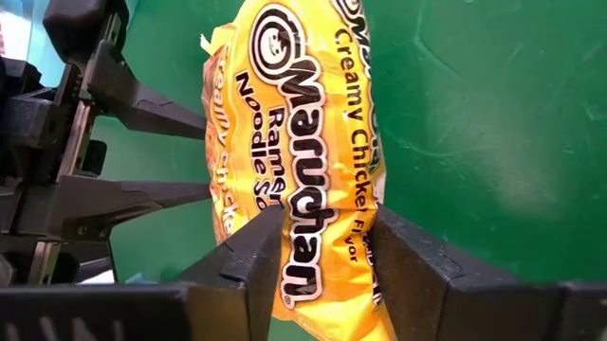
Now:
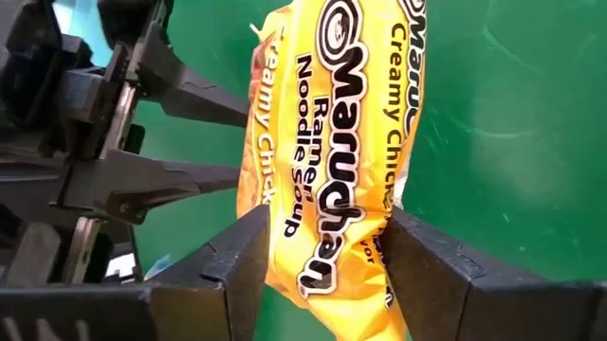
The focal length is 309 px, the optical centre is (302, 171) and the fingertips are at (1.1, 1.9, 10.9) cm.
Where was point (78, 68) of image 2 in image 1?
[24, 93]
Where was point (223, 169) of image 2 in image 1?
[183, 185]
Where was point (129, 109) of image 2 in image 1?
[85, 128]
